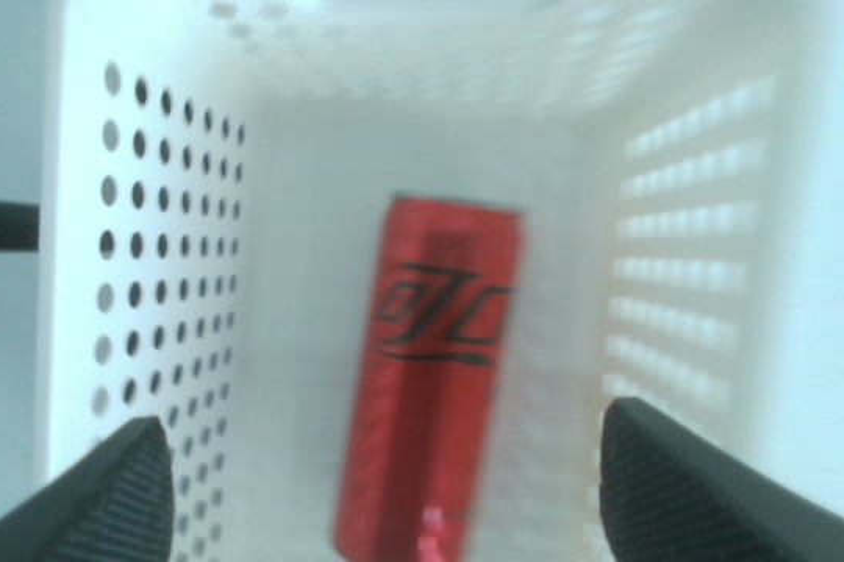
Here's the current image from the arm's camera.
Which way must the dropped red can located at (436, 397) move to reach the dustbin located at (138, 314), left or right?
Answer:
left
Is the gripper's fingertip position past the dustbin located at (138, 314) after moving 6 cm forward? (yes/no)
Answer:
no
